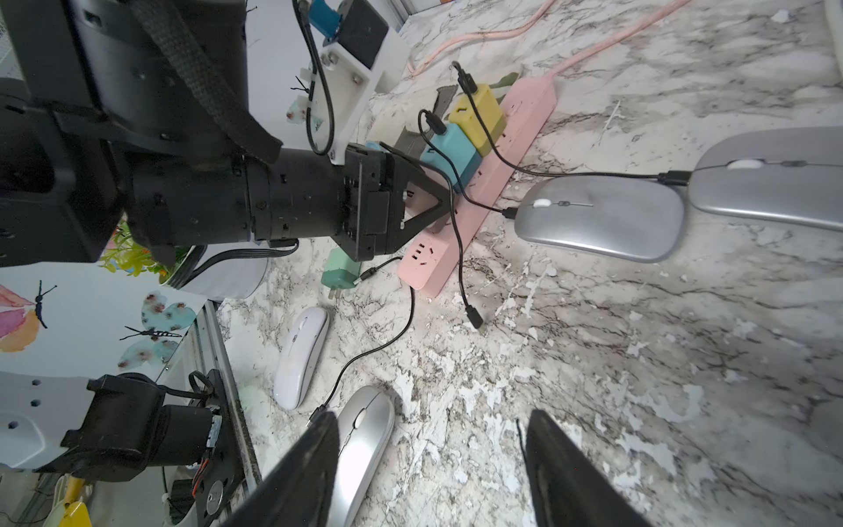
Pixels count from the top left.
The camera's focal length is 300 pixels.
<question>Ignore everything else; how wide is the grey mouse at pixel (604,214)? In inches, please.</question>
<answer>Maybe 2.2 inches.</answer>
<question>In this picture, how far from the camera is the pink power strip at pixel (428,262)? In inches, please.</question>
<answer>The depth is 10.8 inches.</answer>
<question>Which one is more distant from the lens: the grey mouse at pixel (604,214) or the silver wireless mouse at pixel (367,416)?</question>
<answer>The silver wireless mouse lies farther out.</answer>
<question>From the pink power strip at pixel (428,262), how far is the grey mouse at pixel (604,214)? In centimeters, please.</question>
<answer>I'd say 14.3 centimeters.</answer>
